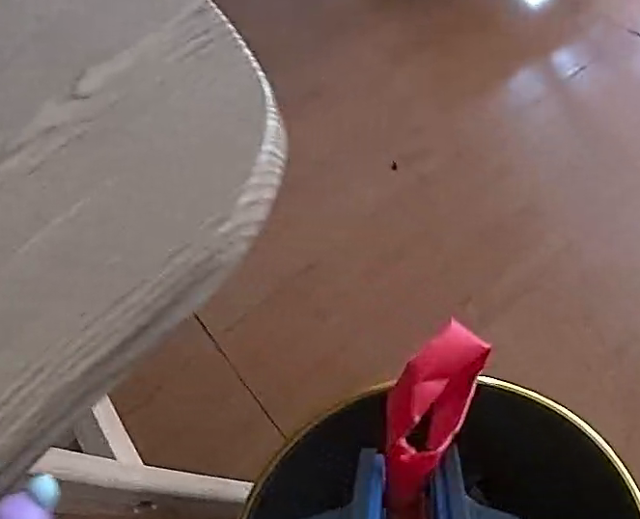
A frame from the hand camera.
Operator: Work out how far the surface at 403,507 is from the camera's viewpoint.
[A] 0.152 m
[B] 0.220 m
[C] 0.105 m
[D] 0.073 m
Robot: C
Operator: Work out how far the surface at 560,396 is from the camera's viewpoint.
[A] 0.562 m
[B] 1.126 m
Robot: A
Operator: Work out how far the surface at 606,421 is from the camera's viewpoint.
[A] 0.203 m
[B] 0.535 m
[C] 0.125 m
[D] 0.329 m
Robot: B
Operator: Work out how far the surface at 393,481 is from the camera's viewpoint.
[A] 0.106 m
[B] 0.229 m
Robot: A
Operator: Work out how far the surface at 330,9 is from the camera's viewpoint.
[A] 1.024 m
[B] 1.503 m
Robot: A
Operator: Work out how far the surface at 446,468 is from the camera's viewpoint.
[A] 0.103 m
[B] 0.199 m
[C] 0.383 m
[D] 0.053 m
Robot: A
